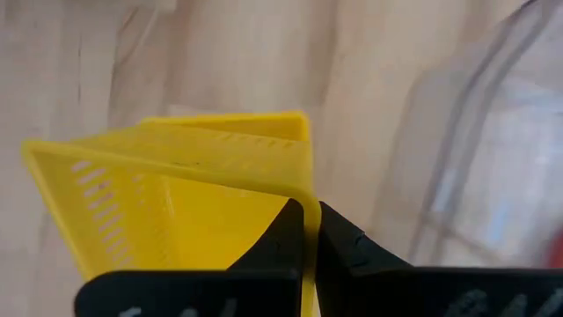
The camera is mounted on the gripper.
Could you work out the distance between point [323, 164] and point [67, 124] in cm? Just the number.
22.9
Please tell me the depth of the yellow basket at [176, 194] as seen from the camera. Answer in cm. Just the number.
17.6
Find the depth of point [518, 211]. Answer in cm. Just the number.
27.3
